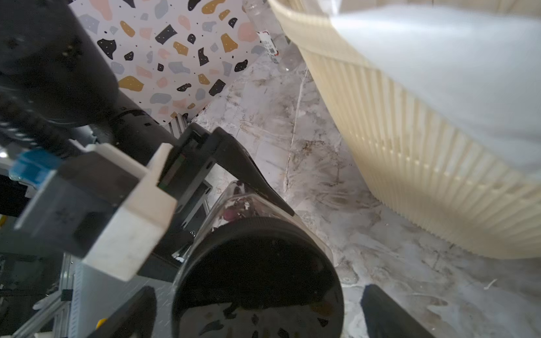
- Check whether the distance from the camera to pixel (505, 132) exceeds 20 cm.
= No.
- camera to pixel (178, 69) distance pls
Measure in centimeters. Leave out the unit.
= 62.3
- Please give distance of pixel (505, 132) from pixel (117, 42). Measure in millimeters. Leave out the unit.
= 699
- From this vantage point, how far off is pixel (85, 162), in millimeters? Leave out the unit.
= 88
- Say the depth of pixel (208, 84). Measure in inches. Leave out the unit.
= 27.0
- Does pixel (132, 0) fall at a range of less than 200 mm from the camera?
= No.
